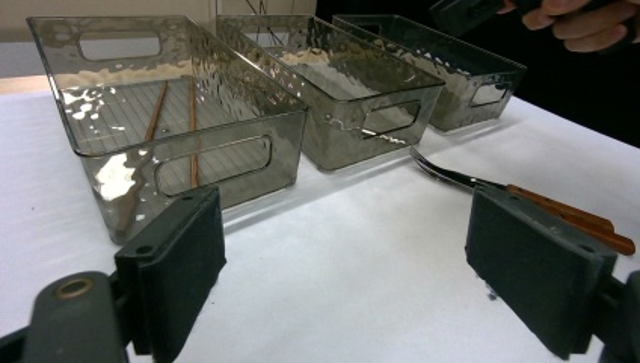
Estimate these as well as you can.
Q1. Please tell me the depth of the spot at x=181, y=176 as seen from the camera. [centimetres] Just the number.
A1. 28.1

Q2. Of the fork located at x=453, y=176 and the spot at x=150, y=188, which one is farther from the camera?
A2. fork located at x=453, y=176

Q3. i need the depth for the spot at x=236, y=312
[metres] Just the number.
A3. 0.195

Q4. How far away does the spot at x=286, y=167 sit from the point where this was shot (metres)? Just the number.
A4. 0.273

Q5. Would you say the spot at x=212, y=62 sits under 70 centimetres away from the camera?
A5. yep

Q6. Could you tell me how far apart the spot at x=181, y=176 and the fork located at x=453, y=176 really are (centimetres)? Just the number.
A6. 25.8

